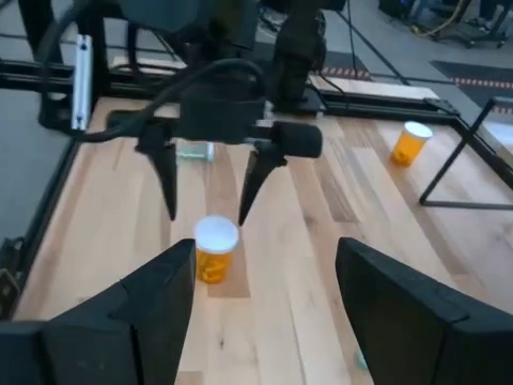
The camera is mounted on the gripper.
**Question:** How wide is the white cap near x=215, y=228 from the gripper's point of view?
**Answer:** 4.3 cm.

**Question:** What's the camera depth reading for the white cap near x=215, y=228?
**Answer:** 35.4 cm.

